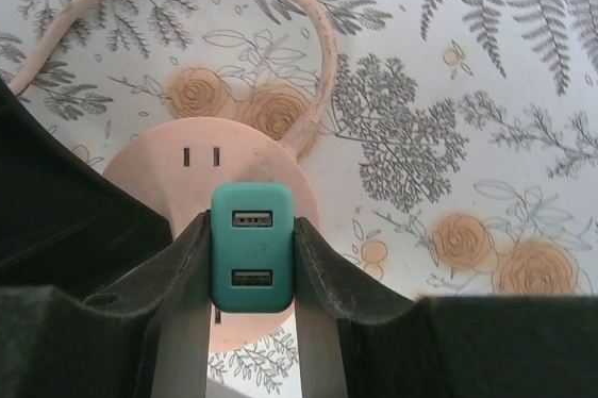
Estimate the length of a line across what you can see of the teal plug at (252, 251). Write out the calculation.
Actual span ≈ 3.9 cm
Edges: (252, 183), (252, 312)
Apparent span = 312 - 183 = 129 px
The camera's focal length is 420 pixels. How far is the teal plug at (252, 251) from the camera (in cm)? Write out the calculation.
Depth = focal length · actual span / apparent span = 420 · 3.9 / 129 = 12.7 cm
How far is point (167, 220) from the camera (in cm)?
17.5
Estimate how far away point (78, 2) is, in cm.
20.7
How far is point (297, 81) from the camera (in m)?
0.205
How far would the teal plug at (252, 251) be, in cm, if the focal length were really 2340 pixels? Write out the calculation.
Depth = focal length · actual span / apparent span = 2340 · 3.9 / 129 = 70.7 cm
